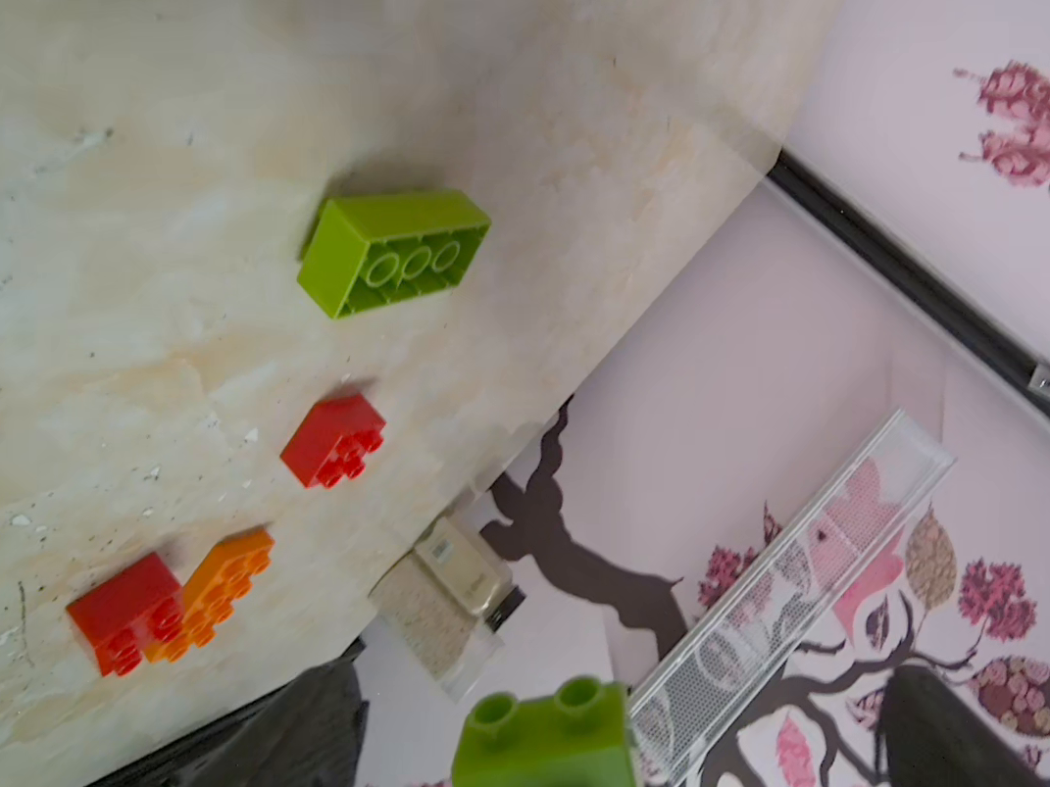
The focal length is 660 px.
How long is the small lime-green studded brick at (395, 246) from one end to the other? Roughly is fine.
3 inches

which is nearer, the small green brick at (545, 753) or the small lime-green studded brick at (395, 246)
the small green brick

